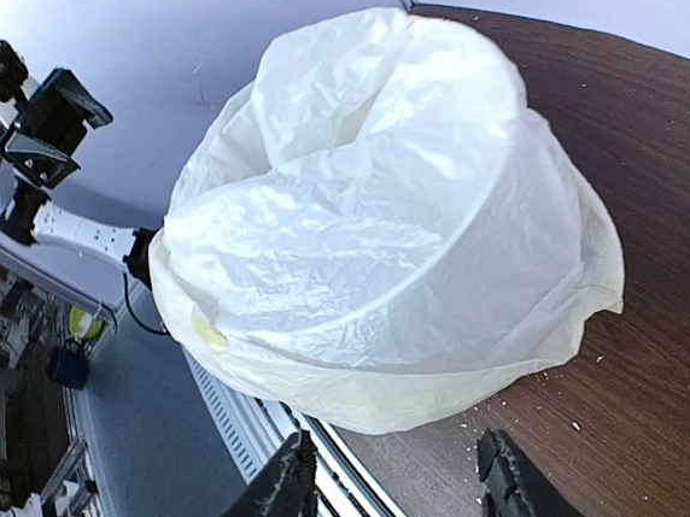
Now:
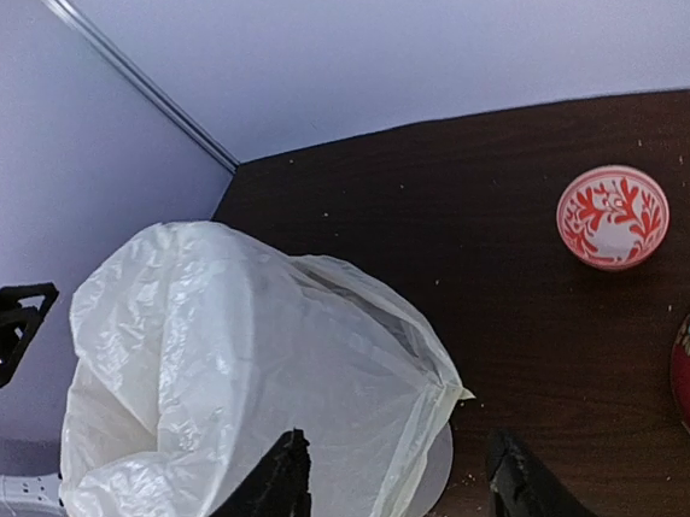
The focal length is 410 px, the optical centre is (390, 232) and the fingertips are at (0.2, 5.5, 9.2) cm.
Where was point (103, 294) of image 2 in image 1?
[310, 49]
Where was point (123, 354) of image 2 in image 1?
[307, 115]
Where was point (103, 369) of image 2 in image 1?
[274, 122]
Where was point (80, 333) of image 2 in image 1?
[265, 78]
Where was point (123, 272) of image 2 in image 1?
[341, 38]
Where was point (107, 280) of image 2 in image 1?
[321, 38]
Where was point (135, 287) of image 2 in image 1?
[350, 56]
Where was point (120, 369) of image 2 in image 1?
[295, 127]
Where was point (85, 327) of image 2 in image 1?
[274, 74]
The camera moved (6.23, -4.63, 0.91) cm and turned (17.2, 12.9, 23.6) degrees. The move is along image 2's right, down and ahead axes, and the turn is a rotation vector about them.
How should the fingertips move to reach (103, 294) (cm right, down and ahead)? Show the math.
Match in image 1: (310, 49)
Lens distortion: too large to triangulate
Estimated depth: about 24.4 cm
Right of the camera: about -20.9 cm
Down from the camera: about 4.5 cm
Offset = (right, down, depth) - fingertips = (-20.9, 4.5, 24.4) - (0.2, 5.5, 9.2) = (-21.1, -1.0, 15.2) cm
Between the fingers? no
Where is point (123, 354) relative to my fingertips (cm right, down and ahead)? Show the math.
Match in image 1: (307, 115)
Lens distortion: too large to triangulate
Estimated depth: about 22.9 cm
Right of the camera: about -18.2 cm
Down from the camera: about 8.3 cm
Offset = (right, down, depth) - fingertips = (-18.2, 8.3, 22.9) - (0.2, 5.5, 9.2) = (-18.4, 2.8, 13.7) cm
Between the fingers? no
